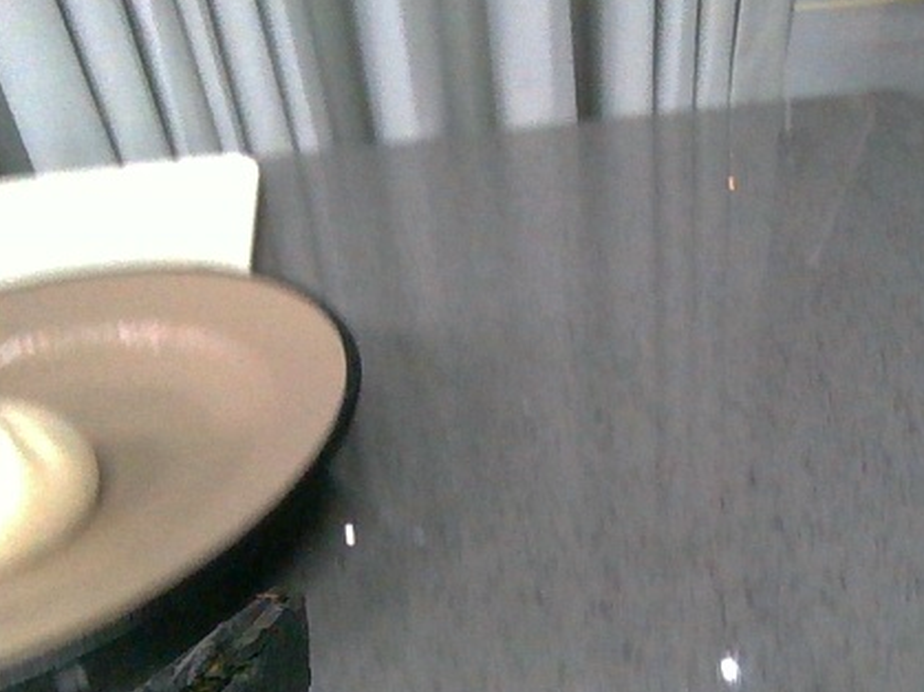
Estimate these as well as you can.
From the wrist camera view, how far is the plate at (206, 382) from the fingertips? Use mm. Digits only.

270

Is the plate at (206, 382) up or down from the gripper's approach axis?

down

